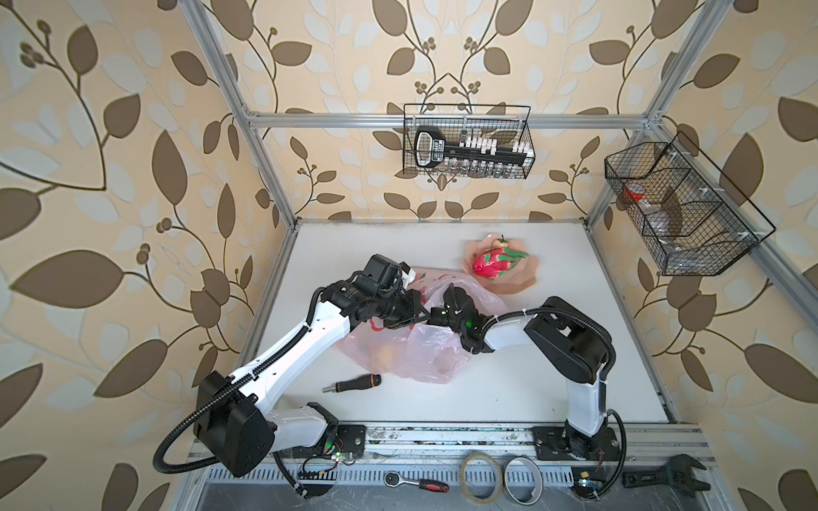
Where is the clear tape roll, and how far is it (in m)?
(498, 467), 0.684 m
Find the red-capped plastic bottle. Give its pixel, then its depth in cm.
(663, 207), 84.0 cm
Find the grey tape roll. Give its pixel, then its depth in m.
(540, 479), 0.710 m
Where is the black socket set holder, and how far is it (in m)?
(433, 148), 0.856 m
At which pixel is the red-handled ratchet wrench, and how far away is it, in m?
(392, 479), 0.695 m
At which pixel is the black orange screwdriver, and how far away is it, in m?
(371, 380), 0.819 m
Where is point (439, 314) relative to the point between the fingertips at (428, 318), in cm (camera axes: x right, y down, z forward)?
2.9, 0.0, 5.1
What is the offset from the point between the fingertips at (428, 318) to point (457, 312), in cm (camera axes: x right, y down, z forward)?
6.6, -2.1, -3.6
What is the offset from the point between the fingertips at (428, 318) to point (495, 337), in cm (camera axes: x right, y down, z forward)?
14.3, 2.4, -7.7
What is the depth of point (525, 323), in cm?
57.2
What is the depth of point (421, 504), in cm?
68.5
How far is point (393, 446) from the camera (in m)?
0.76
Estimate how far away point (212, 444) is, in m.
0.42
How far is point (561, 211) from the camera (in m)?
1.23
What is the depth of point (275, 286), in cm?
107.4
